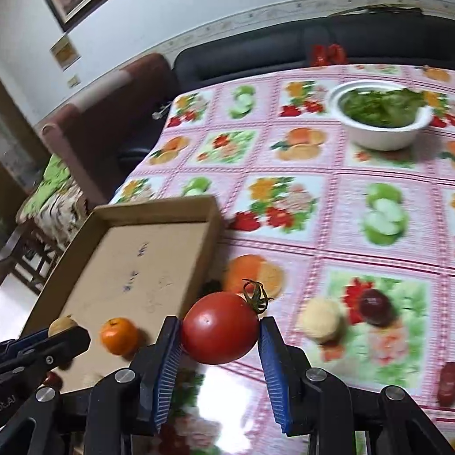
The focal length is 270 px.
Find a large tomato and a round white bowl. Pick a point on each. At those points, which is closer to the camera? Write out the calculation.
Large tomato: at (221, 327), depth ≈ 10.8 cm
Round white bowl: at (369, 136), depth ≈ 26.5 cm
Comparison: 10.8 < 26.5
Closer to the camera: large tomato
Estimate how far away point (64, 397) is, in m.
0.069
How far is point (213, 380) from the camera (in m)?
0.201
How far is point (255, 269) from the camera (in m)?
0.256
